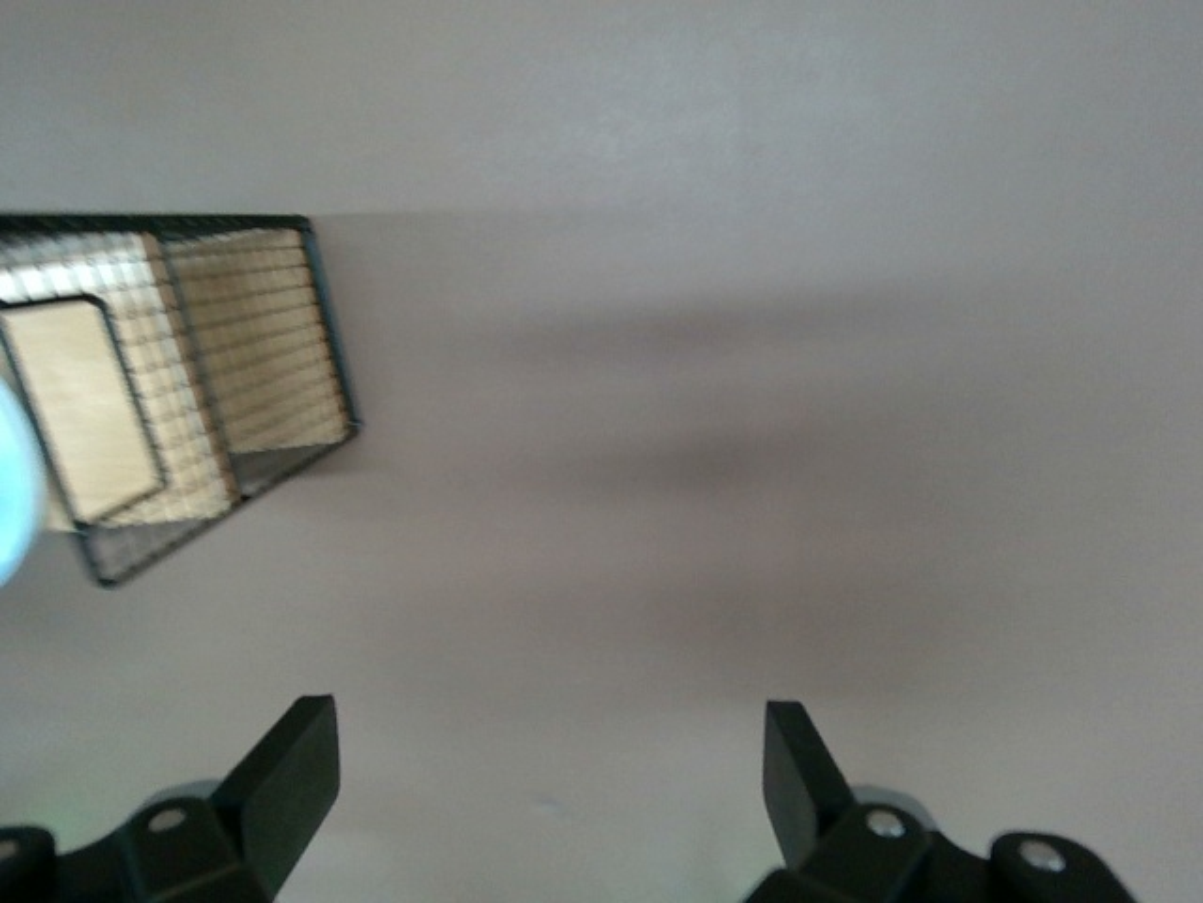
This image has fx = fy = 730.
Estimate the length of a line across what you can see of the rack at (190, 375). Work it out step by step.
Physical size ≈ 18.7 cm
Opposite edges: (23, 410), (333, 330)
Size in pixels = √((333 − 23)² + (410 − 330)²) = 320 px
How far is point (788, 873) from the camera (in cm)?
8.9
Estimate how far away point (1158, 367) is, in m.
0.453
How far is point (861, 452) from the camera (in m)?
0.497
